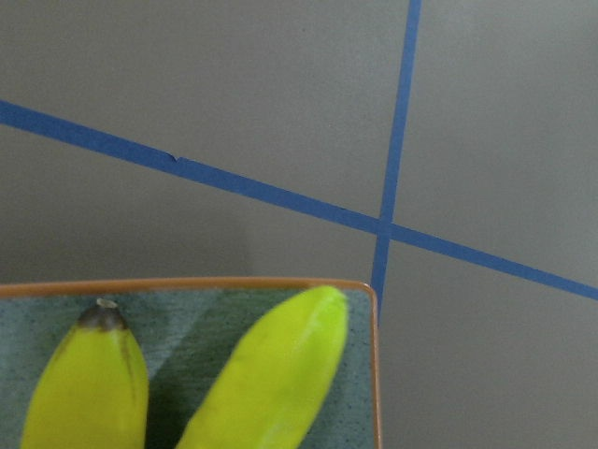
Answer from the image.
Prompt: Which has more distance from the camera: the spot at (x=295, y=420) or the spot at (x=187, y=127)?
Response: spot at (x=187, y=127)

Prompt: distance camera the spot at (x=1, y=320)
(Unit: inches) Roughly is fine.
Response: 5

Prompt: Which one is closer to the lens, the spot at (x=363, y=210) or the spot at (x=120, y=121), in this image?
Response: spot at (x=120, y=121)

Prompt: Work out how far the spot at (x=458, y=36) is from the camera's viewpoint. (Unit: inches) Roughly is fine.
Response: 13

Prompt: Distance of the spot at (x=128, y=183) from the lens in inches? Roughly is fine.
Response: 8

